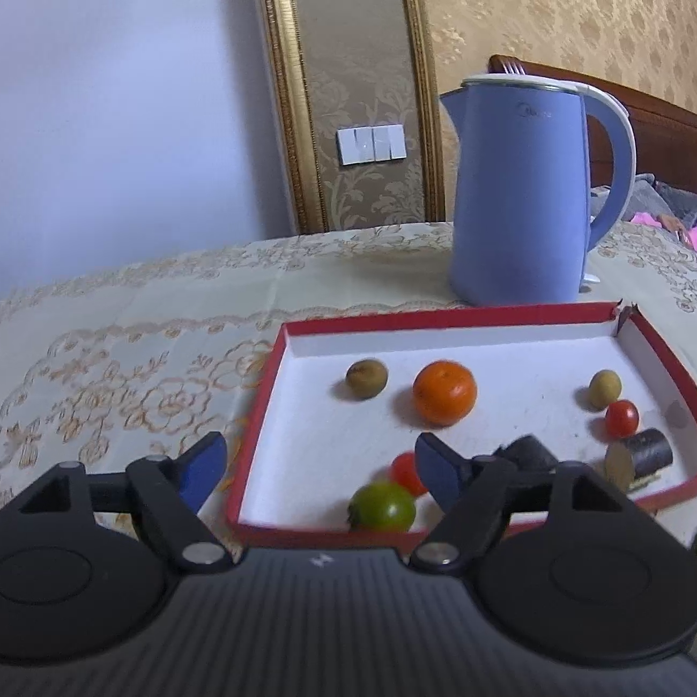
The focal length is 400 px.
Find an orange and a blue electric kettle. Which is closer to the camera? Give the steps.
Orange: at (443, 388), depth ≈ 24.5 cm
Blue electric kettle: at (523, 228), depth ≈ 32.3 cm
Depths: 24.5 < 32.3
Closer: orange
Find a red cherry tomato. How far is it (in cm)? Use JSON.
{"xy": [622, 415], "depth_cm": 20.9}
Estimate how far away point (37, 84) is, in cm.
66.5
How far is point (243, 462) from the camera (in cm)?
22.0
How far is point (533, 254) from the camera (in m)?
0.33
